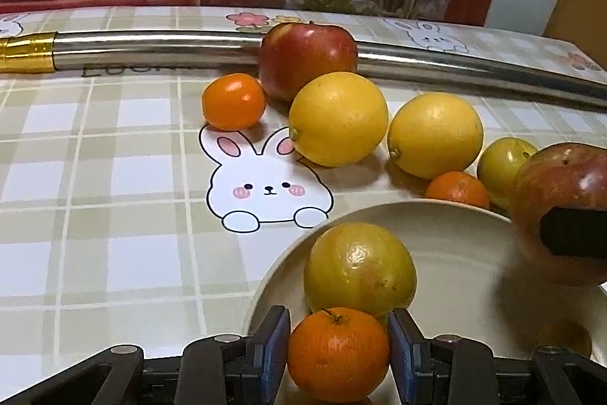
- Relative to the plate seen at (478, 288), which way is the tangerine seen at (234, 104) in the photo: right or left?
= left
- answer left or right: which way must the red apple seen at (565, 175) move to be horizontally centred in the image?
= left
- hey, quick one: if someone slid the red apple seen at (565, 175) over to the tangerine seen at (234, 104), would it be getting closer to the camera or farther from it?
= farther
